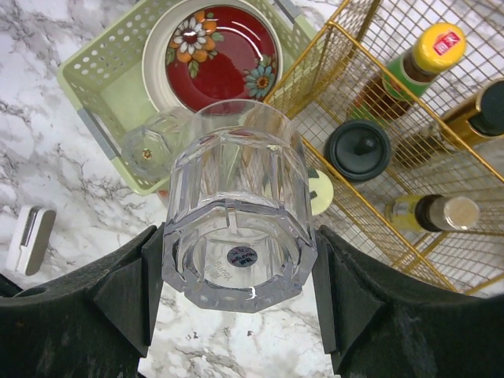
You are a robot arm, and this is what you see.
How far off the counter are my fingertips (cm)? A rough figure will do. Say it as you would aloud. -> thirty centimetres
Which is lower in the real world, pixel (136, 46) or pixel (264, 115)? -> pixel (136, 46)
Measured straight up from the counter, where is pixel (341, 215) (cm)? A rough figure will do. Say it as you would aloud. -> zero centimetres
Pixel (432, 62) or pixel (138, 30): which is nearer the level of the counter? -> pixel (138, 30)
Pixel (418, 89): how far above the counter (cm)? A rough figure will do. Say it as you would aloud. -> nineteen centimetres
